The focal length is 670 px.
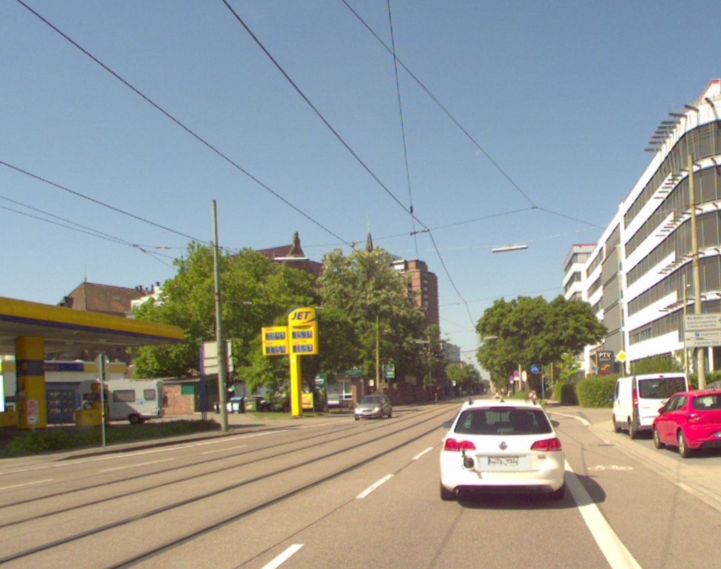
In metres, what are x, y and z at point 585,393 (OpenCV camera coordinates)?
(15.48, 7.26, 43.37)

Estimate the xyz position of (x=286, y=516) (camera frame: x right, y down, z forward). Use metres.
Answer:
(-0.88, 2.89, 8.44)

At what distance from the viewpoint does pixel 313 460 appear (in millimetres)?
15826

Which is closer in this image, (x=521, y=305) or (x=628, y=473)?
(x=628, y=473)

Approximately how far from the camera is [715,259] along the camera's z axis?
44.0 m

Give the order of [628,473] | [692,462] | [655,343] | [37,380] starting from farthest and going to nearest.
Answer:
1. [655,343]
2. [37,380]
3. [692,462]
4. [628,473]

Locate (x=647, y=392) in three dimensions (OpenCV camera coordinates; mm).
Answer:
(9706, 3506, 21064)

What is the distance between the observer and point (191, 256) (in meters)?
78.0

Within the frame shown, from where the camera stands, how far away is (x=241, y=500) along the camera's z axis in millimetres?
10015

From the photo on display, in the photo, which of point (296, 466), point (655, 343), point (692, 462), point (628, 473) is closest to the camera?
point (628, 473)

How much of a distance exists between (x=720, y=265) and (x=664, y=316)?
32.7 feet

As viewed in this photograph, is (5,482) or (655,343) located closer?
(5,482)

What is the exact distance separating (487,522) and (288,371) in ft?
161

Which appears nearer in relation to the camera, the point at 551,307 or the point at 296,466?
the point at 296,466

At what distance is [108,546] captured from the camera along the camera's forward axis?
735 centimetres

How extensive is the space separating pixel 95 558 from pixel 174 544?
78cm

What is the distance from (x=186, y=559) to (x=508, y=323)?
47209 mm

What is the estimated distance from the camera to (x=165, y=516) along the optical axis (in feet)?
29.6

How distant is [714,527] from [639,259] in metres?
61.1

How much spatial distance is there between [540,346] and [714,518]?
140 feet

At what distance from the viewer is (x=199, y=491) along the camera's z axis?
11.6m

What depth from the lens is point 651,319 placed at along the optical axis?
5787 centimetres

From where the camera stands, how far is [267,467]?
586 inches
